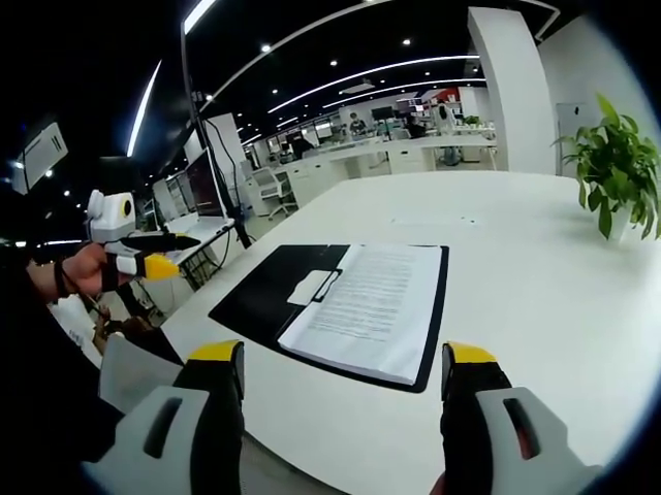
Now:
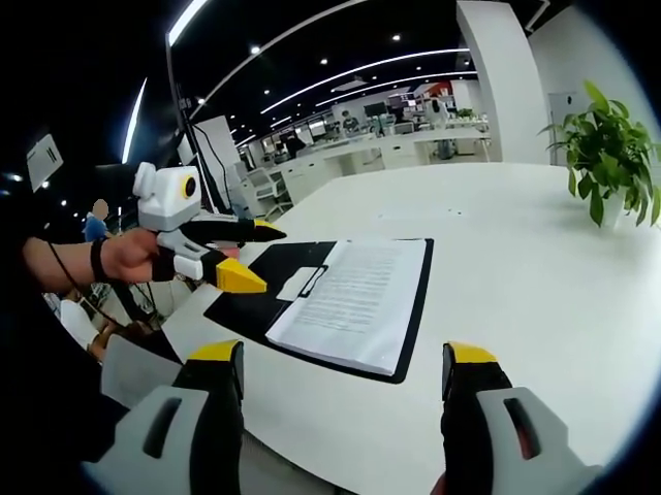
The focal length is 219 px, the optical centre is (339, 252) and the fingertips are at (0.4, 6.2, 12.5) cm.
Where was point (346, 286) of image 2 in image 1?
[362, 292]
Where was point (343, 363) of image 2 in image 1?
[362, 372]
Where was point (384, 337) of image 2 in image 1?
[405, 346]
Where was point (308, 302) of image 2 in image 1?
[322, 307]
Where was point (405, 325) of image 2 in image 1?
[425, 333]
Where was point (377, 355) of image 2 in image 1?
[398, 364]
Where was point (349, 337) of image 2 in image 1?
[369, 346]
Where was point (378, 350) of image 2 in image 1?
[399, 359]
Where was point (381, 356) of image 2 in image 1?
[402, 365]
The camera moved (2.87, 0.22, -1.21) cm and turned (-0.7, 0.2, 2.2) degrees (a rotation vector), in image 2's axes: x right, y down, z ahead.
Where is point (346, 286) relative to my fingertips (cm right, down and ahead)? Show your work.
Same point in image 1: (362, 292)
Lens distortion: small
Corrected for the turn = (362, 292) rotated by (0.7, -0.2, -2.2) degrees = (363, 288)
Shift in x = 363 - 346 = 17 px
Pixels from centre = 363 - 339 = 24 px
Depth = (focal length · move right - pixels from centre · move ahead) / shift = (219 · 2.87 - 24 · (-1.21)) / 17 = (628.53 - (-29.04)) / 17 = 657.57 / 17 = 38.7 cm
Right of the camera = (x - centre x) · depth / focal length = (346 - 339) · 38.7 / 219 = 1.2 cm
Down from the camera = (y - centre y) · depth / focal length = (286 - 252) · 38.7 / 219 = 6.0 cm
From the fingertips = (right, down, depth) - fingertips = (1.2, 6.0, 38.7) - (0.4, 6.2, 12.5) = (0.8, -0.2, 26.2) cm
Between the fingers? no
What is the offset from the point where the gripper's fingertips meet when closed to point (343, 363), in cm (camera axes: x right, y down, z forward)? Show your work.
Same point in image 1: (362, 372)
Lens distortion: too large to triangulate
Depth by eye ≈ 26.3 cm
Right of the camera ≈ 0.6 cm
Down from the camera ≈ 14.7 cm
From the fingertips = (right, down, depth) - fingertips = (0.6, 14.7, 26.3) - (0.4, 6.2, 12.5) = (0.2, 8.5, 13.8) cm
Between the fingers? no
